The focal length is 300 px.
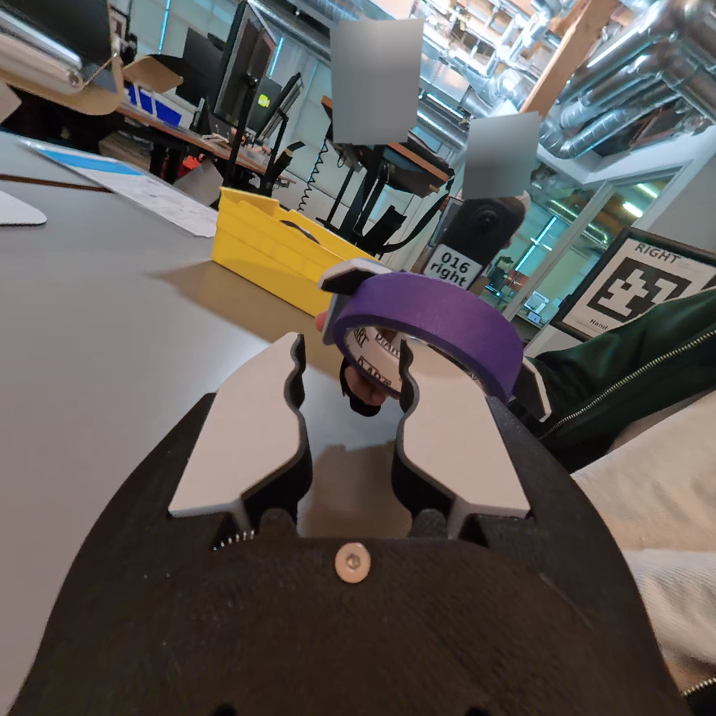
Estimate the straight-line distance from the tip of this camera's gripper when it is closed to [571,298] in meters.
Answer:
0.989

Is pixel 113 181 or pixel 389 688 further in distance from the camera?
pixel 113 181

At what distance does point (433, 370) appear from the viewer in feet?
0.333

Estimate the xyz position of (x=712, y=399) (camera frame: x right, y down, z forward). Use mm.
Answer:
(300, 35, 254)

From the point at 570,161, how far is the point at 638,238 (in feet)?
12.747

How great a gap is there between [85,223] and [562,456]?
636mm

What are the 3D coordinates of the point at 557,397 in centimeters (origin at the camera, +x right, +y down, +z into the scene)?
(25.6, 5.0, 38.5)

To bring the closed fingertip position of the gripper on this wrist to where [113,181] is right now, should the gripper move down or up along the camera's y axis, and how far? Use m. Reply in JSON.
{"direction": "up", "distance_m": 0.301}

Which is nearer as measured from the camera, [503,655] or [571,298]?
[503,655]

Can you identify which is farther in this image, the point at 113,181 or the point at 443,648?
the point at 113,181

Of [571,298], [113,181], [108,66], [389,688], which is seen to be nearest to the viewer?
[389,688]

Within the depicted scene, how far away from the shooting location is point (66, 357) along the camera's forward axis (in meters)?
0.198

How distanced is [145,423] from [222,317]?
173mm

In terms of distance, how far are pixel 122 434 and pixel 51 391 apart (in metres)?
0.048

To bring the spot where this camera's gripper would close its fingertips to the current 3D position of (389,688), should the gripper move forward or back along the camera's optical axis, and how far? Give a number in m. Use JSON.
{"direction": "back", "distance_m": 0.106}

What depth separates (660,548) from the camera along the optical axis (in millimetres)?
229

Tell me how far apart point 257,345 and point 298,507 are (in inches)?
7.31

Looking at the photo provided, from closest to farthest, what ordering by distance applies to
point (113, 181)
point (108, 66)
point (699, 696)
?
point (699, 696), point (108, 66), point (113, 181)

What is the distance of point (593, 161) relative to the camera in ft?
11.652

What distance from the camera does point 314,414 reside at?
0.277 metres

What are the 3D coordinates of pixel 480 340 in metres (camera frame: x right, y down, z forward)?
(0.048, -0.007, 0.117)

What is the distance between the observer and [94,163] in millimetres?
554

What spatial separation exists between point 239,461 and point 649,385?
400 mm

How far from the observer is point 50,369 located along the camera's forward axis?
0.185 metres

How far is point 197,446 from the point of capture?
0.075m

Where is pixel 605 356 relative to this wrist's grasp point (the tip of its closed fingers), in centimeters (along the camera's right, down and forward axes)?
(30.4, 0.7, 22.3)

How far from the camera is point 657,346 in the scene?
32.6cm
